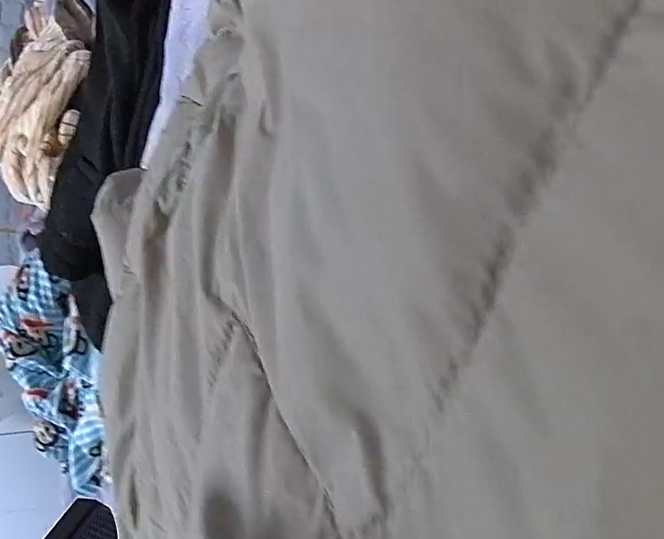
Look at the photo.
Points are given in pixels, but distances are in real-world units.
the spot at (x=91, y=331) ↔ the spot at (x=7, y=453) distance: 1.842 metres.
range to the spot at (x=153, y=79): 0.455 metres.
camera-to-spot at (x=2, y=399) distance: 1.876 metres.
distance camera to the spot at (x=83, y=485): 0.714 metres.
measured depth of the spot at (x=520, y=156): 0.084 metres.
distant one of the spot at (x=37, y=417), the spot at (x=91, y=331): The spot at (x=37, y=417).
